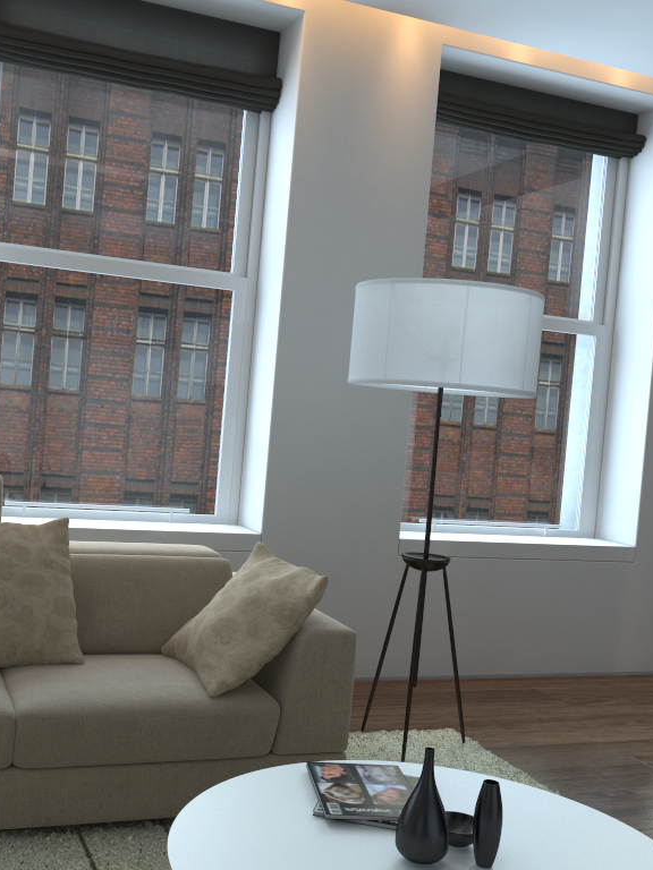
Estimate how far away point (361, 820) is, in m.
2.190
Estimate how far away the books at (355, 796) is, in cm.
220.1
